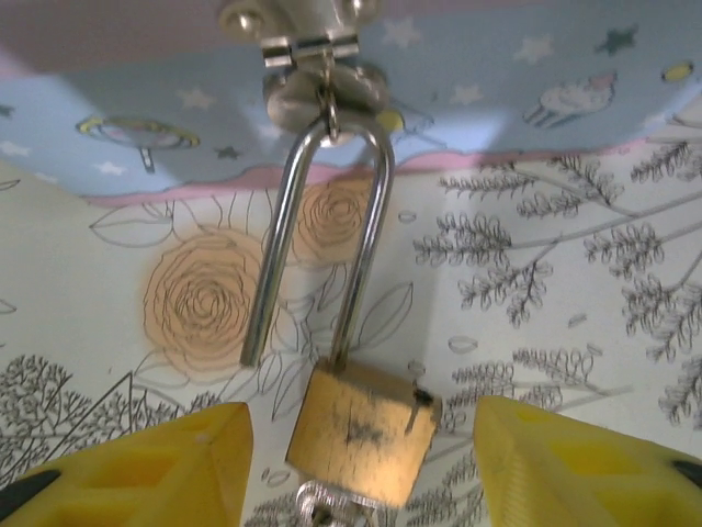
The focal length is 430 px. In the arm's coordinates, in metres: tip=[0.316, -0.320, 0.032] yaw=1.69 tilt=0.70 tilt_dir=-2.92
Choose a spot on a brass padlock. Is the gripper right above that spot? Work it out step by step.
Brass padlock: at (361, 439)
Going straight down, the gripper lands at: (363, 420)
Offset right in the image ≈ 0.000 m
Offset up in the image ≈ -0.004 m
Image right, in the arm's axes = (cos(yaw), sin(yaw)) = (cos(1.69), sin(1.69)) = (-0.119, 0.993)
Image up, in the arm's axes = (-sin(yaw), cos(yaw)) = (-0.993, -0.119)
Move = offset right × image right + offset up × image up = 0.000 × (-0.119, 0.993) + (-0.004) × (-0.993, -0.119) = (0.004, 0.000) m
Target = tip + move = (0.316, -0.320) + (0.004, 0.000) = (0.320, -0.320) m
Distance to move = √(0.004² + 0.000²) = 0.004 m
Lined up (within 0.02 m)? 0.004 < 0.02, so yes
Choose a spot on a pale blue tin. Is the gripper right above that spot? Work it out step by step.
Pale blue tin: at (527, 111)
Going straight down, the gripper lands at: (363, 420)
Offset right in the image ≈ 0.038 m
Offset up in the image ≈ 0.064 m
Image right, in the arm's axes = (cos(yaw), sin(yaw)) = (cos(1.69), sin(1.69)) = (-0.119, 0.993)
Image up, in the arm's axes = (-sin(yaw), cos(yaw)) = (-0.993, -0.119)
Move = offset right × image right + offset up × image up = 0.038 × (-0.119, 0.993) + 0.064 × (-0.993, -0.119) = (-0.068, 0.030) m
Target = tip + move = (0.316, -0.320) + (-0.068, 0.030) = (0.248, -0.290) m
Distance to move = √((-0.068)² + 0.030²) = 0.074 m
Lined up (within 0.02 m)? 0.074 ≥ 0.02, so no
